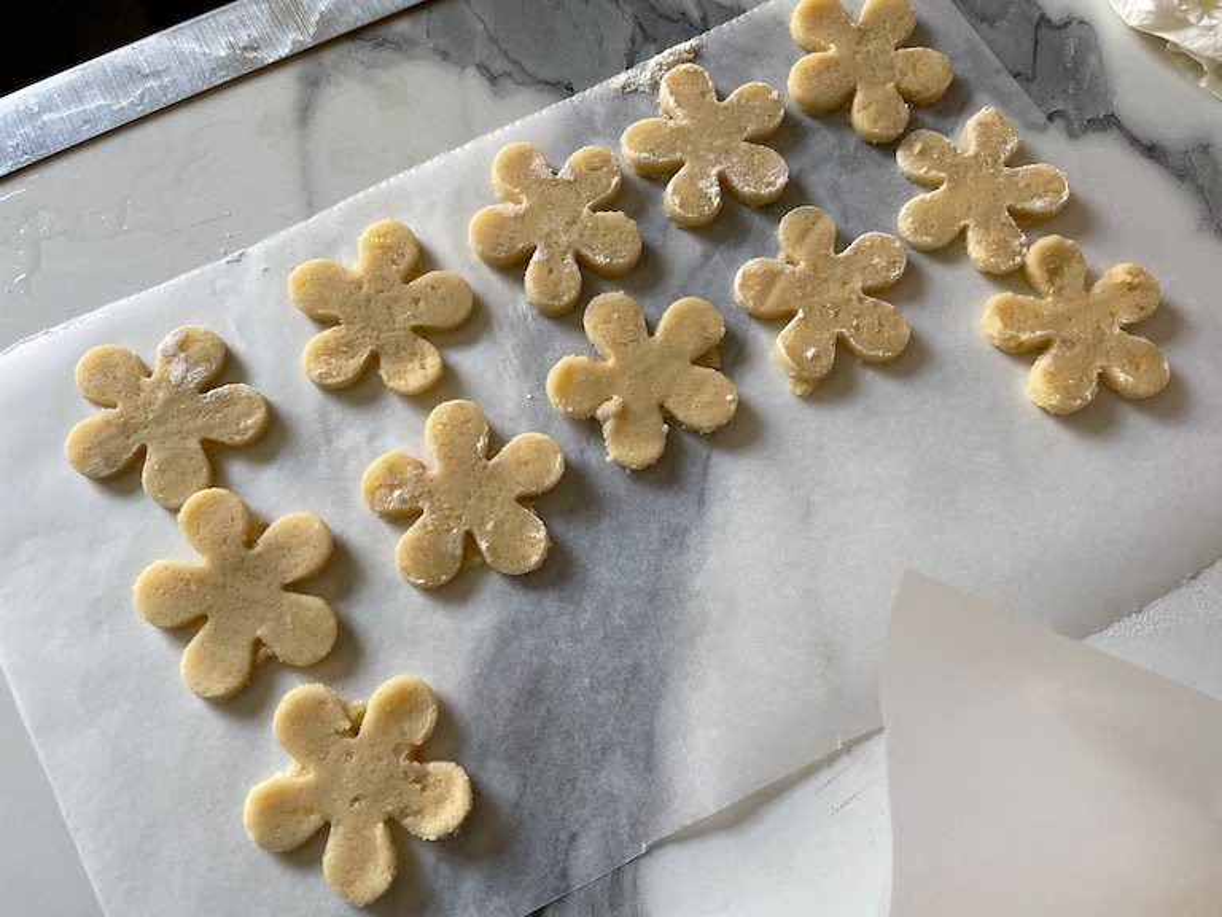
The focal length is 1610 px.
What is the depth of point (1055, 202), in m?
0.556
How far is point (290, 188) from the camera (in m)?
0.564
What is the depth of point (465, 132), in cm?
57.6
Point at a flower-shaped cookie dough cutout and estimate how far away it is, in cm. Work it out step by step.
Location: (357, 782)
Edges: (282, 852), (431, 690)
Size in the image = √((431 − 282)² + (852 − 690)²) = 220 px
True size ≈ 6.6 cm
Distance from the camera = focal length × true size / size in the image = 1610 × 6.6 / 220 = 48.3 cm
